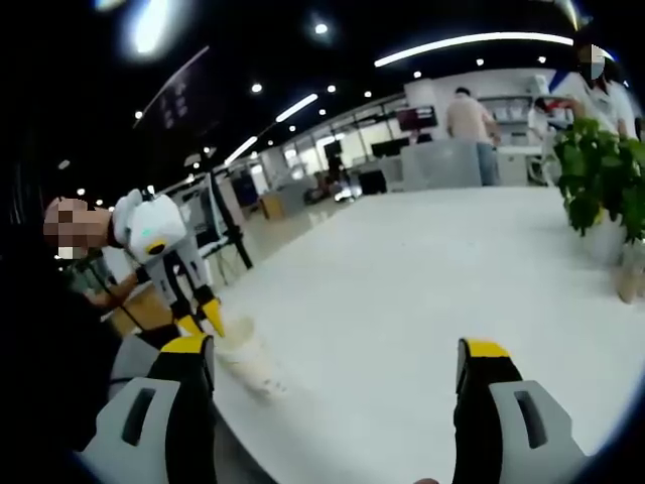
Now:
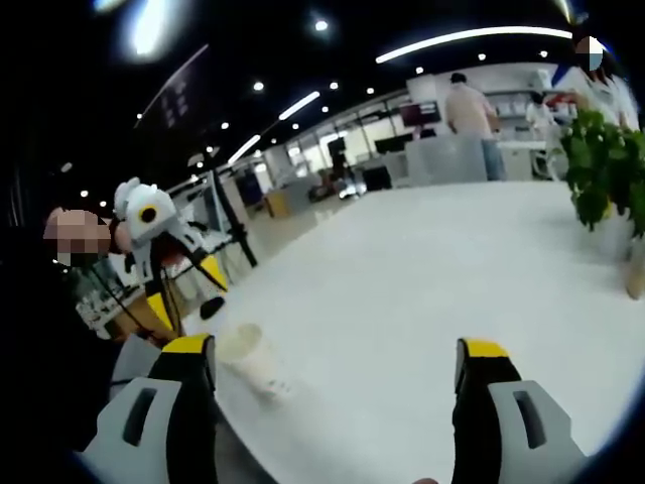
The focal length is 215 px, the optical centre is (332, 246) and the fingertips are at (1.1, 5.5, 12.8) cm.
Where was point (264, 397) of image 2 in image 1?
[259, 395]
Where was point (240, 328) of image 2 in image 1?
[236, 327]
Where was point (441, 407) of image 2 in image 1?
[440, 410]
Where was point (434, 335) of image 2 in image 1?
[430, 337]
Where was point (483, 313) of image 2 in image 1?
[478, 316]
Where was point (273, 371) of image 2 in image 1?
[269, 371]
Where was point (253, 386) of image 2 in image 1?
[248, 385]
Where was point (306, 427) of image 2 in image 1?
[301, 424]
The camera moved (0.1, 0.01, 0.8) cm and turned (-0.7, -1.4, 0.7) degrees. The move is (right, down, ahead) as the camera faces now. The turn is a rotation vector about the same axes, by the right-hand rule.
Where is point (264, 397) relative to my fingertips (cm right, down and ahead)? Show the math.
In image 1: (259, 395)
Lens distortion: too large to triangulate
Depth by eye ≈ 23.6 cm
Right of the camera ≈ -9.7 cm
Down from the camera ≈ 21.4 cm
From the fingertips = (right, down, depth) − fingertips = (-9.7, 21.4, 23.6) − (1.1, 5.5, 12.8) = (-10.8, 15.9, 10.8) cm
Between the fingers? no
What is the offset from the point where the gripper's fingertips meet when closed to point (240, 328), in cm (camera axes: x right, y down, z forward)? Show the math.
In image 1: (236, 327)
Lens distortion: too large to triangulate
Depth by eye ≈ 25.6 cm
Right of the camera ≈ -12.5 cm
Down from the camera ≈ 11.1 cm
From the fingertips = (right, down, depth) − fingertips = (-12.5, 11.1, 25.6) − (1.1, 5.5, 12.8) = (-13.6, 5.6, 12.8) cm
Between the fingers? no
